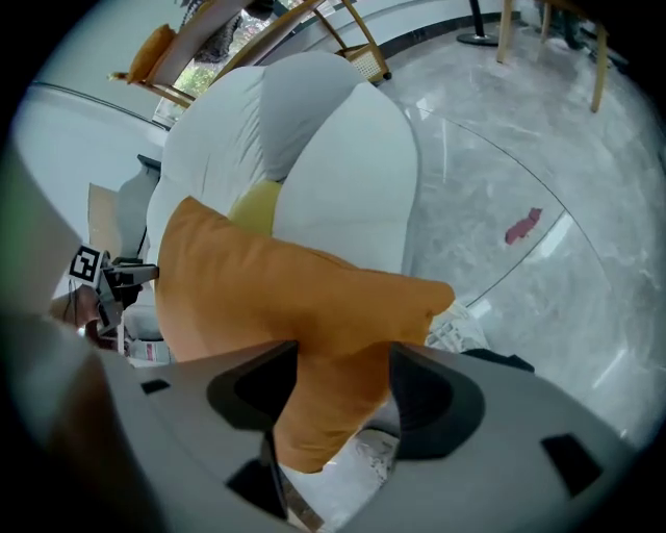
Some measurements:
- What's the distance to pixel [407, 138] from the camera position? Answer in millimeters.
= 176
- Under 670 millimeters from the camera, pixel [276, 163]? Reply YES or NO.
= YES
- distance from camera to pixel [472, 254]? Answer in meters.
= 0.255
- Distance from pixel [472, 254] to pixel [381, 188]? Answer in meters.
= 0.229
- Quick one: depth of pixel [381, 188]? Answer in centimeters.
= 19.9
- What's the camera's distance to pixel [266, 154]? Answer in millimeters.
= 314
